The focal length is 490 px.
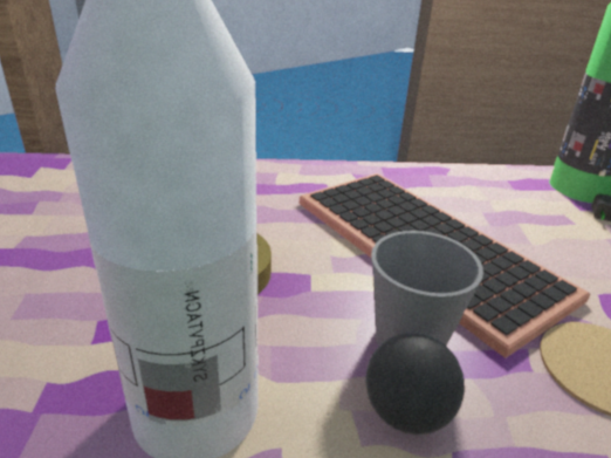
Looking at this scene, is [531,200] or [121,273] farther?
[531,200]

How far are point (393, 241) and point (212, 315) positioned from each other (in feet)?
0.636

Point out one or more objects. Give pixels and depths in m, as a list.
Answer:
- plug [605, 207]: 0.597 m
- ball [414, 383]: 0.304 m
- keyboard [506, 285]: 0.460 m
- cup [423, 272]: 0.418 m

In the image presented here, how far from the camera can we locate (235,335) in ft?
0.906

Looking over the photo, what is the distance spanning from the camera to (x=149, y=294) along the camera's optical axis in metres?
0.239

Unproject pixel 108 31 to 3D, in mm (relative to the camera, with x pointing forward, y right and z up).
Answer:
(188, -77, 77)

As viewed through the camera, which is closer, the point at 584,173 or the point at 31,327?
the point at 31,327

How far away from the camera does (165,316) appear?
0.246 m

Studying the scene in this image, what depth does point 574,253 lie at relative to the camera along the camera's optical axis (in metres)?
0.539

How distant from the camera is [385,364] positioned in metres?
0.318

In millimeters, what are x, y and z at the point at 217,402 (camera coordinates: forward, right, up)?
(291, -53, -103)

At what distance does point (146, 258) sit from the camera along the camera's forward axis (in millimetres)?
227

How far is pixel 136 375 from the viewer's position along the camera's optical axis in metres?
0.276

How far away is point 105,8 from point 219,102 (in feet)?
0.180

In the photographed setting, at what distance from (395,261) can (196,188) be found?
0.779 ft

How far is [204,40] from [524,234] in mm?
483

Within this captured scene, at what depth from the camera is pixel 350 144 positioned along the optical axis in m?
2.614
